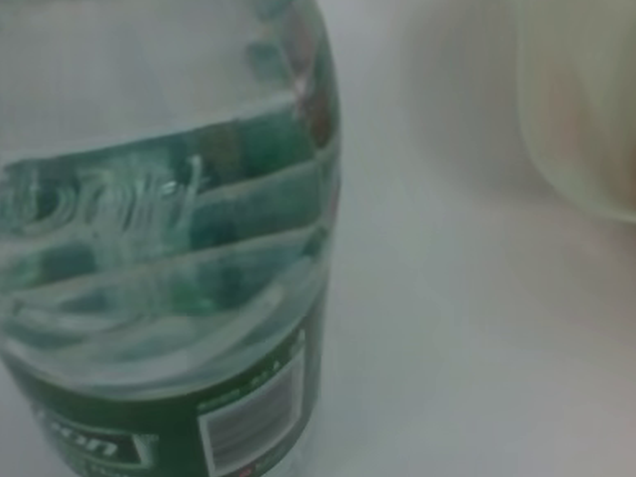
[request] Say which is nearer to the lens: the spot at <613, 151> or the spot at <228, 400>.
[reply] spot at <228, 400>
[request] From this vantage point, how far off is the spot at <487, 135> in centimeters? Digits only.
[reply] 27.7
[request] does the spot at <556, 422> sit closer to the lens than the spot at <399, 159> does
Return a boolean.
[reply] true
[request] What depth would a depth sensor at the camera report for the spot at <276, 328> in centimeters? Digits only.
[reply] 14.4
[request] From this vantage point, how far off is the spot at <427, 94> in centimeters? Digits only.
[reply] 28.4
